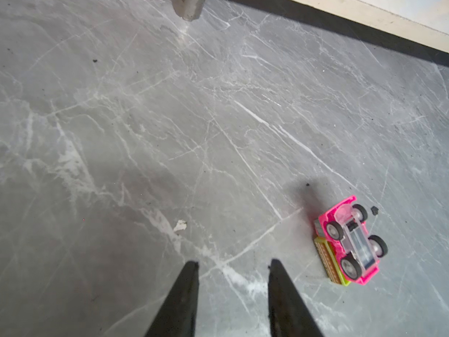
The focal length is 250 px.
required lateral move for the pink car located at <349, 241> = Right.
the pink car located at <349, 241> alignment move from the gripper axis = 7.4 cm right; 3.9 cm down.
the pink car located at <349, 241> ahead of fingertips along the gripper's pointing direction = 4.7 cm.
